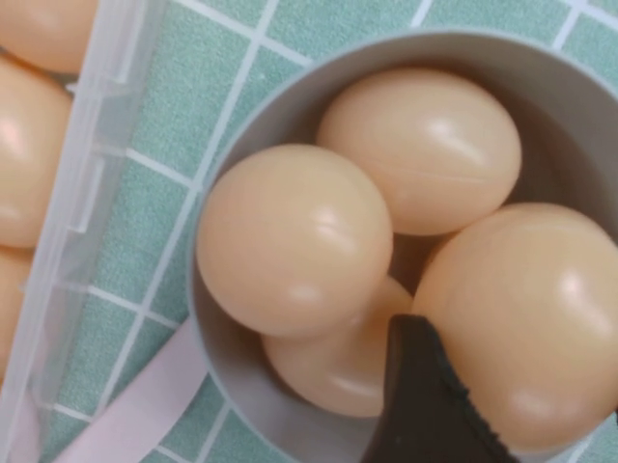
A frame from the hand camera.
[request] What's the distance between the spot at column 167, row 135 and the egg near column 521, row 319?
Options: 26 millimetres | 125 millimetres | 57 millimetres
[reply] 125 millimetres
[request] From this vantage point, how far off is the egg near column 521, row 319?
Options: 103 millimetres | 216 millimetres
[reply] 103 millimetres
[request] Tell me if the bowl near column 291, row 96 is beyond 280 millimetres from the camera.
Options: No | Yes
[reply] No
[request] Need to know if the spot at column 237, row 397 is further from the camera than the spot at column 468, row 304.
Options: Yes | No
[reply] Yes
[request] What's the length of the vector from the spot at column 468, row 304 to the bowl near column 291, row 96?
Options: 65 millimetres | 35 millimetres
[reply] 65 millimetres
